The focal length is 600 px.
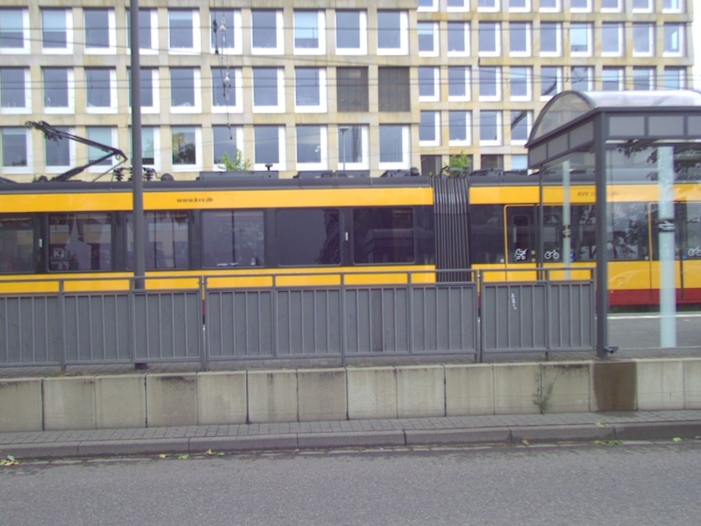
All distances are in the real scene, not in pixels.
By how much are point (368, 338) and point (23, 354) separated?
11.3 ft

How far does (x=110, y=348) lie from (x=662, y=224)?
18.8 feet

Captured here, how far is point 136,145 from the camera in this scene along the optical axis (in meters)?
6.01

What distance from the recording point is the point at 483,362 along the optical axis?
6.24 m

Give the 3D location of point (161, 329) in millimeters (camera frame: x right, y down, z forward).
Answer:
(-1890, 642, 5856)

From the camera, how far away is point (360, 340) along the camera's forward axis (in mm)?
6100

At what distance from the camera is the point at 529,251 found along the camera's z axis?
14.6 metres

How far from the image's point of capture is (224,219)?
52.6ft

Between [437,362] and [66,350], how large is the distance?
3.73 metres

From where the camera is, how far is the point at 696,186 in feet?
49.8

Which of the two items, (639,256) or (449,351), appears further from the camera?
(639,256)

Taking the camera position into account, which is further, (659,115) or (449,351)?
(659,115)

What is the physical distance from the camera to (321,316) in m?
6.07

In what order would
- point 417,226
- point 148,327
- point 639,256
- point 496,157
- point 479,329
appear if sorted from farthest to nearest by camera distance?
point 496,157 → point 417,226 → point 639,256 → point 479,329 → point 148,327

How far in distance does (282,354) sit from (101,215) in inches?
358

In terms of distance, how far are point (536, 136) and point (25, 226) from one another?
11072mm

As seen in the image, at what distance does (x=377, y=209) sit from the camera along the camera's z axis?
46.6 feet

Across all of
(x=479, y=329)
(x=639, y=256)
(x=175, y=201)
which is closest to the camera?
(x=479, y=329)

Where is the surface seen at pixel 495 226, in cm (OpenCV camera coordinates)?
(340, -82, 1450)

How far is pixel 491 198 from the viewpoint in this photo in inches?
573

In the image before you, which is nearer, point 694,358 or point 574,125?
point 694,358

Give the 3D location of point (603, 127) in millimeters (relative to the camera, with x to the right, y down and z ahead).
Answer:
(2615, -1363, 6499)

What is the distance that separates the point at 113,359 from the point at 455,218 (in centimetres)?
1018
